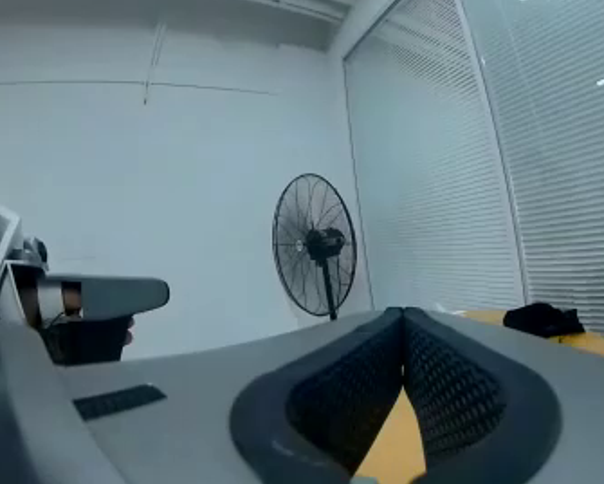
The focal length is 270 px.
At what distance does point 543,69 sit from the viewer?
0.520m

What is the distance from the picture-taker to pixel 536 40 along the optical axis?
0.506m

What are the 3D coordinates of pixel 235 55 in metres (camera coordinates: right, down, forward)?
(-0.603, -1.355, 1.838)

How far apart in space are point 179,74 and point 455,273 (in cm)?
213.2

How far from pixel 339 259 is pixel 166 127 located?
4.547 ft

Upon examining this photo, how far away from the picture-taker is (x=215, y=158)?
180.1 cm

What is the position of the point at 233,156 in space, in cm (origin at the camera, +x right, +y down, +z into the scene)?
(-47.8, -54.9, 183.4)

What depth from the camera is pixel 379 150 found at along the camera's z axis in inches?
59.55

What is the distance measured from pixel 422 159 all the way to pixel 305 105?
119.0 centimetres

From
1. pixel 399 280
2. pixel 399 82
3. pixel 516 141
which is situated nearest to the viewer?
pixel 516 141

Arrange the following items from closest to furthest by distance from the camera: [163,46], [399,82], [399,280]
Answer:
[399,82] → [399,280] → [163,46]

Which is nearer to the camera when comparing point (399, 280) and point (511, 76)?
point (511, 76)

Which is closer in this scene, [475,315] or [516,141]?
[516,141]

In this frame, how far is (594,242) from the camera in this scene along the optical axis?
0.512 m

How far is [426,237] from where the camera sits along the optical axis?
1244mm

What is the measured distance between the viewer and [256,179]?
1.870 metres

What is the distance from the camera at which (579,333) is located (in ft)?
1.528

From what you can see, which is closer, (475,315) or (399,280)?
(475,315)

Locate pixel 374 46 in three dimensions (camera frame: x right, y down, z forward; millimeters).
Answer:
(390, -1251, 1416)

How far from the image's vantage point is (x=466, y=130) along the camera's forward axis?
899 mm

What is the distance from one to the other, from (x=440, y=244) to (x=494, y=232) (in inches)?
12.23

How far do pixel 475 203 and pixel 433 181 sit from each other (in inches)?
10.13

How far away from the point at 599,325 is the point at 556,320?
0.272 metres
